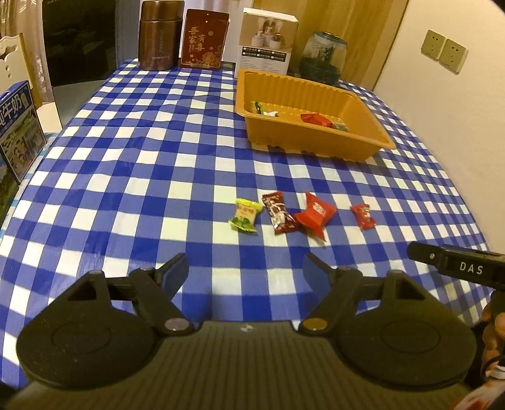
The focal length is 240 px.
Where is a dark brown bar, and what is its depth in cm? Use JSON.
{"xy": [279, 213], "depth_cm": 26.4}
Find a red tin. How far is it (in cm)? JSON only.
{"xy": [205, 39], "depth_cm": 48.5}
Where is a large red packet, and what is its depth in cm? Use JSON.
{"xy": [316, 214], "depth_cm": 25.7}
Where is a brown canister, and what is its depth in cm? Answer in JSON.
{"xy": [161, 35], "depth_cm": 44.2}
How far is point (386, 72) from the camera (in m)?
0.645
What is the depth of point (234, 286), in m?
0.211
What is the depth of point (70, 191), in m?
0.237
